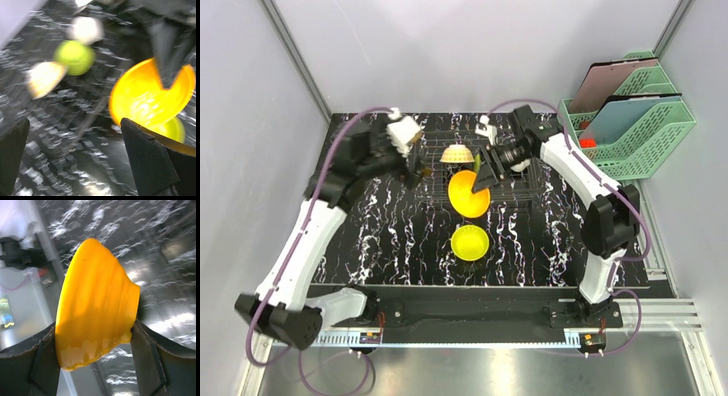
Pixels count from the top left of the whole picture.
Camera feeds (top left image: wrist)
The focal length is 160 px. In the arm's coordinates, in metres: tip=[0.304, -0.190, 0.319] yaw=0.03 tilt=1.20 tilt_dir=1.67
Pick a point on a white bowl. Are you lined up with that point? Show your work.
White bowl: at (87, 29)
Going straight down, the gripper lands at: (95, 142)
Gap right in the picture ~ -0.010 m
Gap up in the picture ~ 0.327 m
Picture right, in the arm's axes = (cos(yaw), sin(yaw)) = (cos(0.03), sin(0.03)) = (1.000, 0.030)
Picture up, in the arm's axes = (-sin(yaw), cos(yaw)) = (-0.030, 1.000)
Move = gap right * picture right + gap up * picture up = -0.010 * (1.000, 0.030) + 0.327 * (-0.030, 1.000) = (-0.020, 0.327) m
Target = tip + move = (0.304, -0.190) + (-0.020, 0.327) = (0.284, 0.137) m
Length of the move = sqrt((-0.020)**2 + 0.327**2) = 0.328 m
Lined up (within 0.02 m)? 0.328 >= 0.02, so no
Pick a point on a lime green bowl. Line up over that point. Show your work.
Lime green bowl: at (74, 57)
Going straight down, the gripper lands at: (95, 142)
Gap right in the picture ~ -0.046 m
Gap up in the picture ~ 0.227 m
Picture right, in the arm's axes = (cos(yaw), sin(yaw)) = (cos(0.03), sin(0.03)) = (1.000, 0.030)
Picture up, in the arm's axes = (-sin(yaw), cos(yaw)) = (-0.030, 1.000)
Move = gap right * picture right + gap up * picture up = -0.046 * (1.000, 0.030) + 0.227 * (-0.030, 1.000) = (-0.053, 0.226) m
Target = tip + move = (0.304, -0.190) + (-0.053, 0.226) = (0.251, 0.036) m
Length of the move = sqrt((-0.053)**2 + 0.226**2) = 0.232 m
Lined up to begin with (within 0.02 m)? 0.232 >= 0.02, so no
